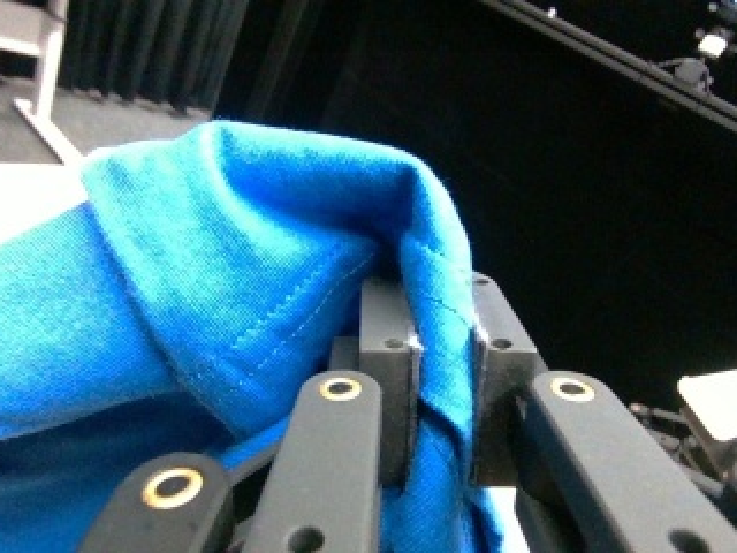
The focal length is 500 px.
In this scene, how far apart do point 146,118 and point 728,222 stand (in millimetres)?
2303

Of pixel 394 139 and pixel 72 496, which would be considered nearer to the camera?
pixel 72 496

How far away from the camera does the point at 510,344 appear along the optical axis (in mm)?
80

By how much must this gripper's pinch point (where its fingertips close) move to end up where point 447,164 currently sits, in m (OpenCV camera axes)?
(0.209, -0.318, 1.273)

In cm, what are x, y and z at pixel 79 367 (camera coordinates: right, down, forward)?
(-5.2, 1.6, 9.1)

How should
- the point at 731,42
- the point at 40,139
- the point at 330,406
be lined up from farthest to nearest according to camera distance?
the point at 40,139
the point at 731,42
the point at 330,406

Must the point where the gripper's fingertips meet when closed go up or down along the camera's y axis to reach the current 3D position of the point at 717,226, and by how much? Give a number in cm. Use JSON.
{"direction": "up", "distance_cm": 11.3}

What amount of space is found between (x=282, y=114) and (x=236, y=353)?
1.633m

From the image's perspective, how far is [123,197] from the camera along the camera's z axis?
0.093 m

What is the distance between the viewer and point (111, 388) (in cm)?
9.4

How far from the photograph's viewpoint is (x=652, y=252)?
111.3 centimetres

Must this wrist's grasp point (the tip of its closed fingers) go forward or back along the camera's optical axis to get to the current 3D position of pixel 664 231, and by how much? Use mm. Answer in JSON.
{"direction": "forward", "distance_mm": 981}

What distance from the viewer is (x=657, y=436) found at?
37.8 centimetres

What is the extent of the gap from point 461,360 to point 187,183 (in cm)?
6.0

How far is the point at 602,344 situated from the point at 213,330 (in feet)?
4.148

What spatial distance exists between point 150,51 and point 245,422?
8.639 ft

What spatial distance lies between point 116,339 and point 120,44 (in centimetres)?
253.3

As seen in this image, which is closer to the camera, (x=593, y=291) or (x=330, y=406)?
(x=330, y=406)

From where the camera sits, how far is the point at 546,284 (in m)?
1.256

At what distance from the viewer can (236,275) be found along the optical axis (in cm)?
9.5

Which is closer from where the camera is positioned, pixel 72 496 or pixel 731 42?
pixel 72 496

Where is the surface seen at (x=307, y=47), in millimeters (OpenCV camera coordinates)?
(-185, -697, 1521)

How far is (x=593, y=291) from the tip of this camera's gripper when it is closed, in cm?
120.8

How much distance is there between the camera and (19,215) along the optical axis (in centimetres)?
35.6

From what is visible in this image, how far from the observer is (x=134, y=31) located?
2.182 meters

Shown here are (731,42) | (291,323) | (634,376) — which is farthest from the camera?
(634,376)

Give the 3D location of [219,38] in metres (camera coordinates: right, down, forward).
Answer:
(-0.736, -1.184, 2.488)
